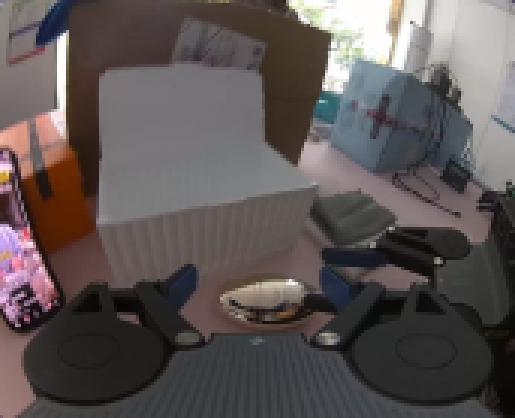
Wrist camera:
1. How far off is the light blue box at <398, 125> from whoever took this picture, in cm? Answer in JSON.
{"answer_cm": 50}
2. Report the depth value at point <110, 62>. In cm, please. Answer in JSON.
{"answer_cm": 21}
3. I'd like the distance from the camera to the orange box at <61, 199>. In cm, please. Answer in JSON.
{"answer_cm": 20}
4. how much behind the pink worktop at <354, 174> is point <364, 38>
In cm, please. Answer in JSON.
{"answer_cm": 215}
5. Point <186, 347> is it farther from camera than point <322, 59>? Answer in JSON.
{"answer": false}
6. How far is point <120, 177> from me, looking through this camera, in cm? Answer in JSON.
{"answer_cm": 21}
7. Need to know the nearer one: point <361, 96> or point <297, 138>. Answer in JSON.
{"answer": "point <297, 138>"}
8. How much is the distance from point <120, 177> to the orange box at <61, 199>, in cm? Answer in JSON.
{"answer_cm": 8}
